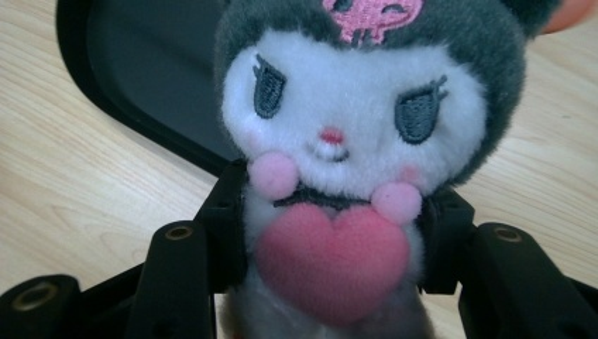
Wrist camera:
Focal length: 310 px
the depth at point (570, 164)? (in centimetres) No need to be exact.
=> Approx. 23 centimetres.
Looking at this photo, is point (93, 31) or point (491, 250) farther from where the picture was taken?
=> Point (93, 31).
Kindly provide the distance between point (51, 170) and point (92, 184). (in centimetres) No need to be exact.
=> Approx. 4 centimetres.
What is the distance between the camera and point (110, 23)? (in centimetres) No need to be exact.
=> Approx. 24 centimetres.
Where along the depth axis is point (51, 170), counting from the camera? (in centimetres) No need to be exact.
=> Approx. 25 centimetres.
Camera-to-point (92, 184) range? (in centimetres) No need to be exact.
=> Approx. 25 centimetres.
